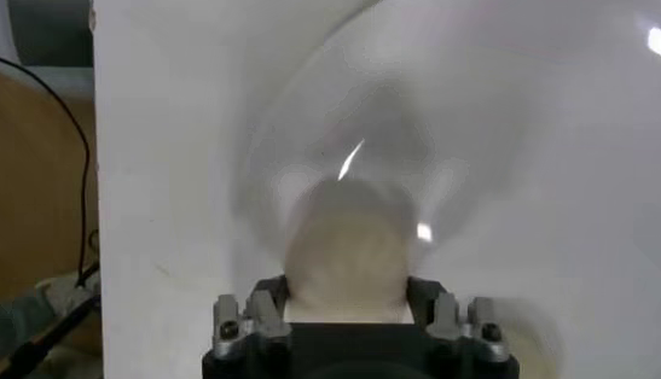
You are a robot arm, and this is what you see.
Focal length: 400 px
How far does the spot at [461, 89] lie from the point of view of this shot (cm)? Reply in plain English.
The spot at [461, 89] has a depth from the camera of 22.7 centimetres.
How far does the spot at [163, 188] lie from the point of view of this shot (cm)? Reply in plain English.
The spot at [163, 188] has a depth from the camera of 25.4 centimetres.
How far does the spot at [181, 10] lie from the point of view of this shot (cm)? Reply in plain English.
The spot at [181, 10] has a depth from the camera of 23.7 centimetres.
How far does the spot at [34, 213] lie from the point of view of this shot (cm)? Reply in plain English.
The spot at [34, 213] has a depth from the camera of 105.8 centimetres.
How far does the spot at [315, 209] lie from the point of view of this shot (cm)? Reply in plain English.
The spot at [315, 209] has a depth from the camera of 24.5 centimetres.
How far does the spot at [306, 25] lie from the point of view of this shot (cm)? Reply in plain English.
The spot at [306, 25] has a depth from the camera of 23.4 centimetres.
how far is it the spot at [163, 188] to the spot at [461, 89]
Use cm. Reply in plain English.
The 3D distance between the spot at [163, 188] and the spot at [461, 89] comes to 19.3 centimetres.
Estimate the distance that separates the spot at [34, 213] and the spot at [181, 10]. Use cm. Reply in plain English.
The Euclidean distance from the spot at [34, 213] to the spot at [181, 10] measures 110.2 centimetres.
